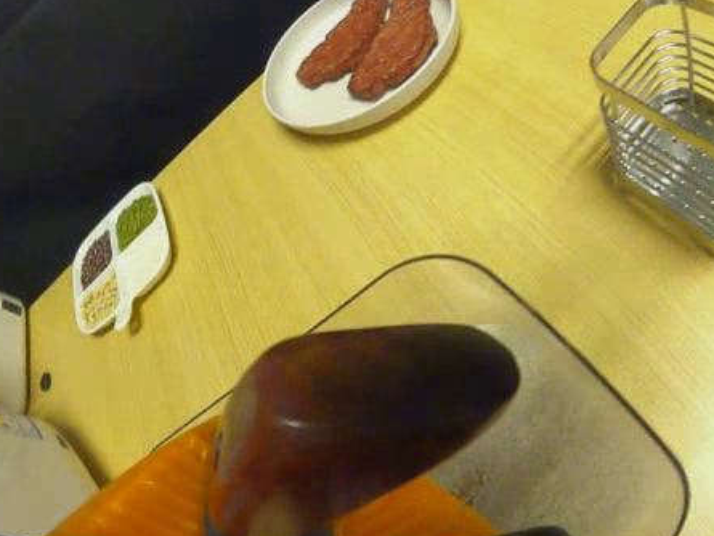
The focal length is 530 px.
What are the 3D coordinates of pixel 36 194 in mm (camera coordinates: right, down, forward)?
(-437, -103, 599)

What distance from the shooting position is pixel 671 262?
9.48 inches

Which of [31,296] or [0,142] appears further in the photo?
[31,296]

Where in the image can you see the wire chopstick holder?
[709,109]

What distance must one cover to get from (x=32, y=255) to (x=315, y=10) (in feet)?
1.846

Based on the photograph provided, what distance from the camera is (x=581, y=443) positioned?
8.74 inches

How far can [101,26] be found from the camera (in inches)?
19.44

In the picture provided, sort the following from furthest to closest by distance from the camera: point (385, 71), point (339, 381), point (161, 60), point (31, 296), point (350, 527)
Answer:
point (31, 296), point (161, 60), point (385, 71), point (350, 527), point (339, 381)

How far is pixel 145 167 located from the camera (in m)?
0.657

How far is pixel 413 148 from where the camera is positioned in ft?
1.233

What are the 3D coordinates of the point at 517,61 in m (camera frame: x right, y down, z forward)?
(0.128, -0.169, 0.348)

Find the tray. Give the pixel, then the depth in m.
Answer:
[597,374], 0.239 m

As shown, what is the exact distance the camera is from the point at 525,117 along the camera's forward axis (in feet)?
1.076

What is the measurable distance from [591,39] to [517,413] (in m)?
0.289

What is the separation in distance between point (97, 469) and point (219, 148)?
39.6 centimetres

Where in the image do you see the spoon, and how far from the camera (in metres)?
(357,416), 0.062 metres

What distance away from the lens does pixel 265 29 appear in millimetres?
602

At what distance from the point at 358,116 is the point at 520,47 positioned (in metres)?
0.145

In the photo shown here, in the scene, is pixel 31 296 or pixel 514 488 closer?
pixel 514 488

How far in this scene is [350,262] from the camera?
0.365m
